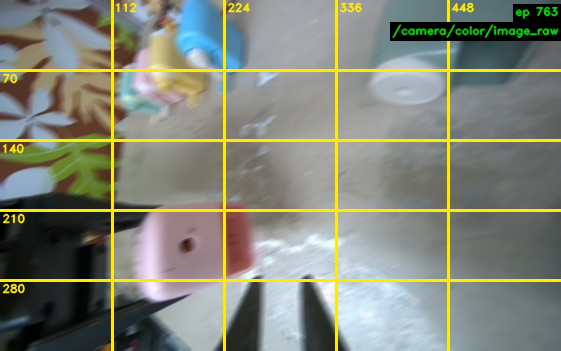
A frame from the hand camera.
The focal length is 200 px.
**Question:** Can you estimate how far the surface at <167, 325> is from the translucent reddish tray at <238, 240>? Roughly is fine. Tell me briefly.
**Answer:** approx 12 inches

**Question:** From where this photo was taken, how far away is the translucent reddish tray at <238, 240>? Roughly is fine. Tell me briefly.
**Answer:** 6 inches, roughly.

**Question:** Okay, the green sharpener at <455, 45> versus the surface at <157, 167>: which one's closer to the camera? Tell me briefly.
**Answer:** the green sharpener at <455, 45>

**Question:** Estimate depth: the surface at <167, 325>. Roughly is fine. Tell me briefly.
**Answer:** 13 inches, roughly.

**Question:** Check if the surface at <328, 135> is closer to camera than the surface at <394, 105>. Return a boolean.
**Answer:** false

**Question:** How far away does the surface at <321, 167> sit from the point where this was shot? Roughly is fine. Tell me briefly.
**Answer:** I'd estimate 8 inches.

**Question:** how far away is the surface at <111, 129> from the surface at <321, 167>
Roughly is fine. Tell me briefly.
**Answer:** Roughly 28 inches in a straight line.

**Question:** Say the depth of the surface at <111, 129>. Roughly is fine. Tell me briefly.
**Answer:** Estimated at 24 inches.

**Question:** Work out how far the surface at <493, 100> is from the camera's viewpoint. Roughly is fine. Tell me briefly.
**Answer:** Its depth is about 5 inches.

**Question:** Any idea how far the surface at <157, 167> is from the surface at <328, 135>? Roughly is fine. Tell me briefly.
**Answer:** Somewhere around 16 inches.

